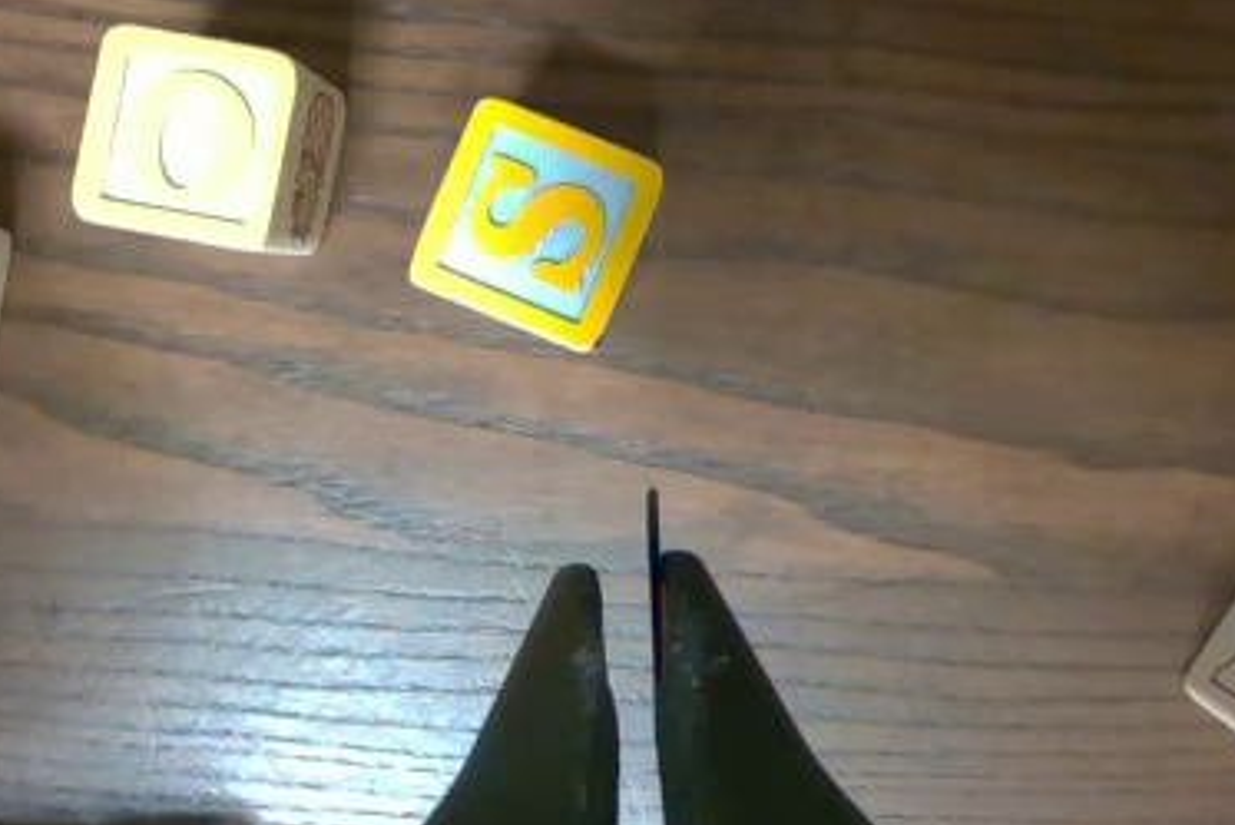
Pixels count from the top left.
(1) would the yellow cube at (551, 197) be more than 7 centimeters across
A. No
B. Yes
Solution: A. No
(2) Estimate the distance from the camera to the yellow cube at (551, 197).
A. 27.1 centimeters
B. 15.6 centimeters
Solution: B. 15.6 centimeters
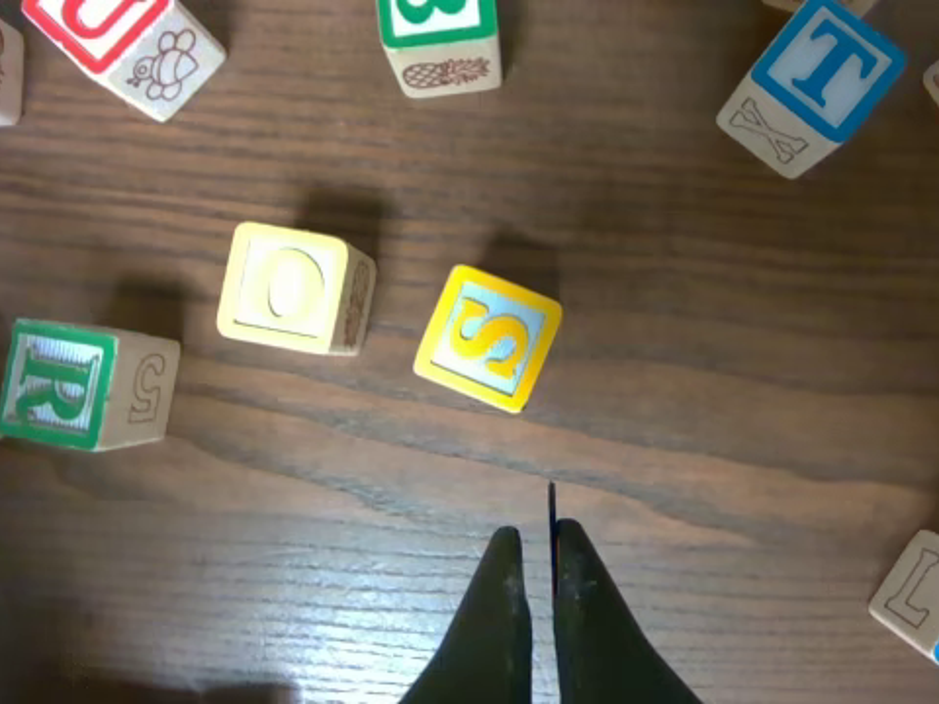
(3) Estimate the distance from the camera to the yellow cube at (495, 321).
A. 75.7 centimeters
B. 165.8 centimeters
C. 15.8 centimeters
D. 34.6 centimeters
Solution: C. 15.8 centimeters
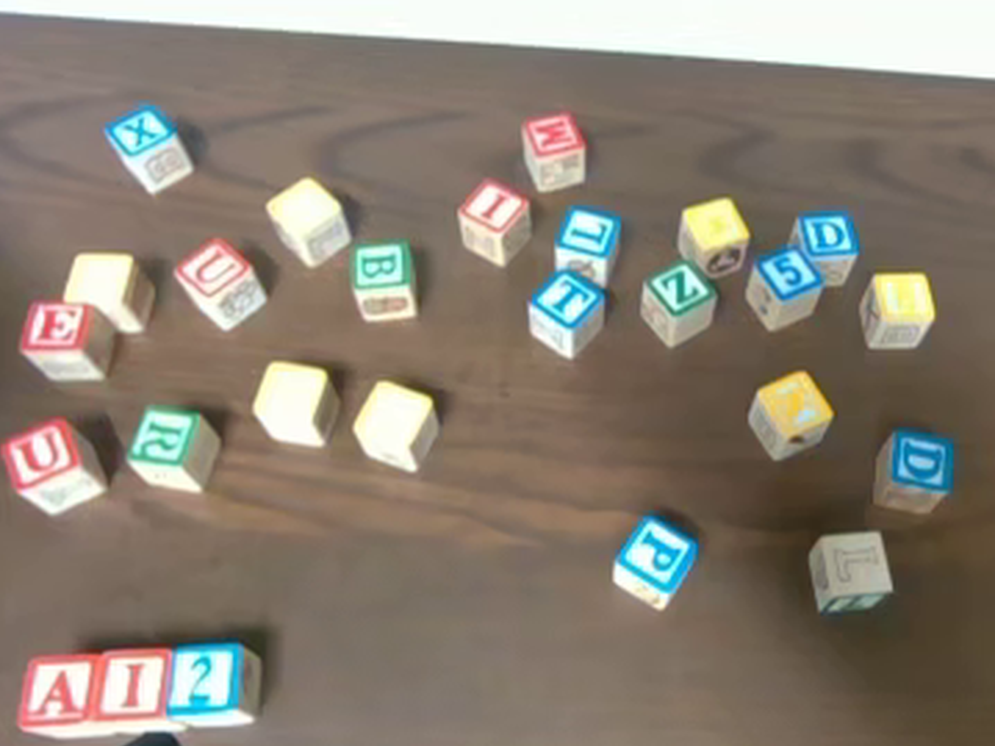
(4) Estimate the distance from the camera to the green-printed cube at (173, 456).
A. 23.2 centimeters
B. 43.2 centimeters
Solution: B. 43.2 centimeters
